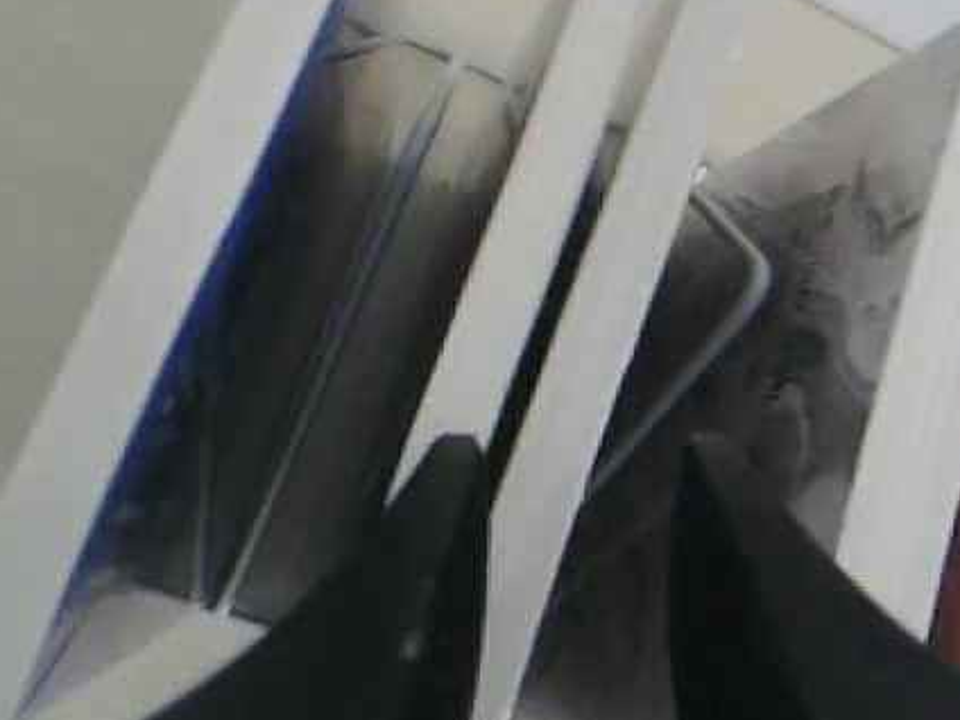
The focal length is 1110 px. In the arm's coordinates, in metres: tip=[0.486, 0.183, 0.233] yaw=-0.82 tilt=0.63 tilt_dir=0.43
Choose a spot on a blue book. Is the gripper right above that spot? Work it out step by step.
Blue book: pixel (164, 404)
Where the gripper would land: (533, 508)
Gap right in the image ≈ -0.049 m
Gap up in the image ≈ 0.013 m
Image right, in the arm's axes = (cos(yaw), sin(yaw)) = (cos(-0.82), sin(-0.82)) = (0.682, -0.731)
Image up, in the arm's axes = (-sin(yaw), cos(yaw)) = (0.731, 0.682)
Move = gap right × image right + gap up × image up = -0.049 × (0.682, -0.731) + 0.013 × (0.731, 0.682) = (-0.024, 0.045) m
New position = tip + move = (0.486, 0.183) + (-0.024, 0.045) = (0.462, 0.228) m
Length of the move = √((-0.024)² + 0.045²) = 0.051 m
Lined up (within 0.02 m)? 0.051 ≥ 0.02, so no
